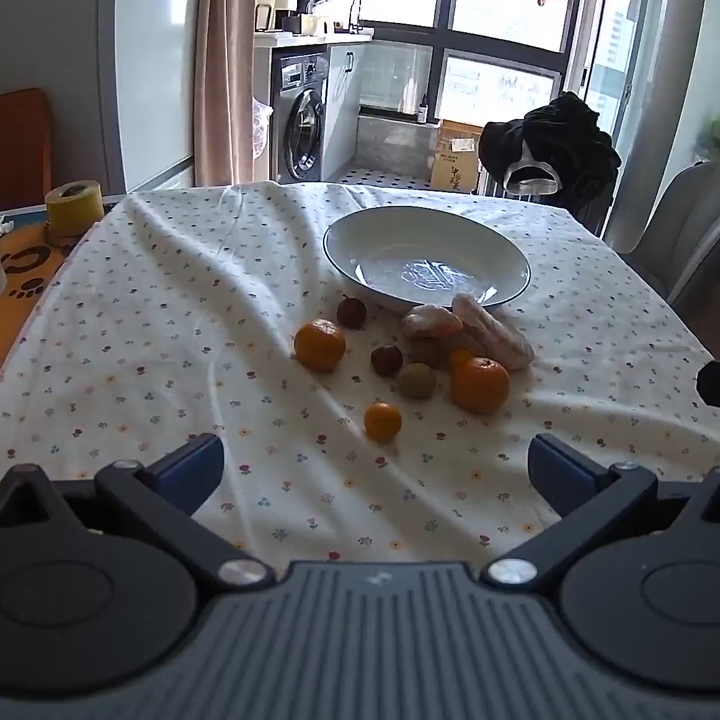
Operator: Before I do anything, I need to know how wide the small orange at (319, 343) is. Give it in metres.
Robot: roughly 0.038 m
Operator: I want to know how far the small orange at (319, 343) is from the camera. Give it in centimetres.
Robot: roughly 33.7 cm
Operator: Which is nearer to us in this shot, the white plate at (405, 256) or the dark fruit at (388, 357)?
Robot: the dark fruit
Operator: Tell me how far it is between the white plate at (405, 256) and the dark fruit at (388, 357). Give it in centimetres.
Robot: roughly 18.1 cm
